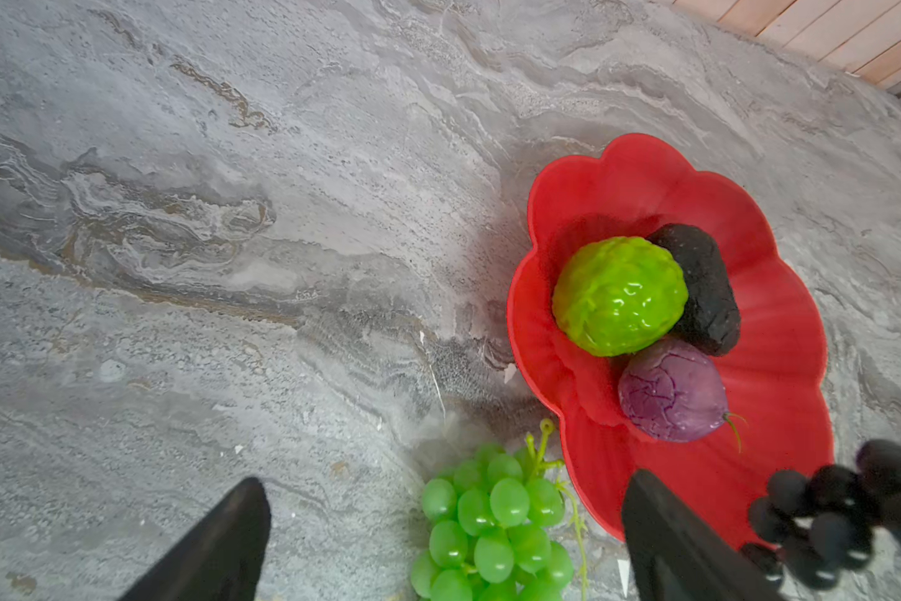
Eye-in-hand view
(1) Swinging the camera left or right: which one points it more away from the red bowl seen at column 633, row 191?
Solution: left
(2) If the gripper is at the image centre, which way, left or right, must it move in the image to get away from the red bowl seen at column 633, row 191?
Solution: left
